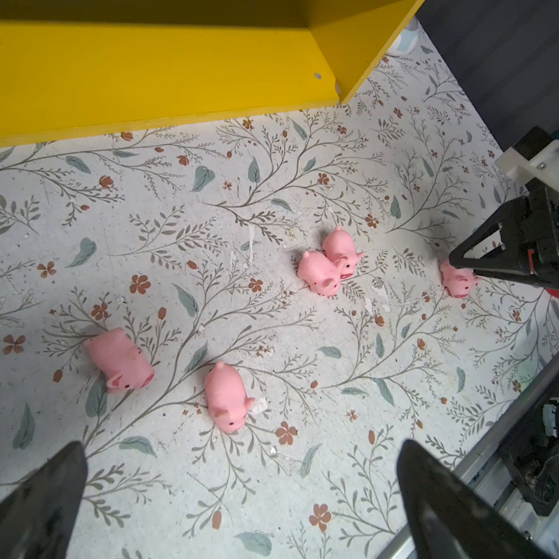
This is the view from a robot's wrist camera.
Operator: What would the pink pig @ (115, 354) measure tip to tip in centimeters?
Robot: 4.1 cm
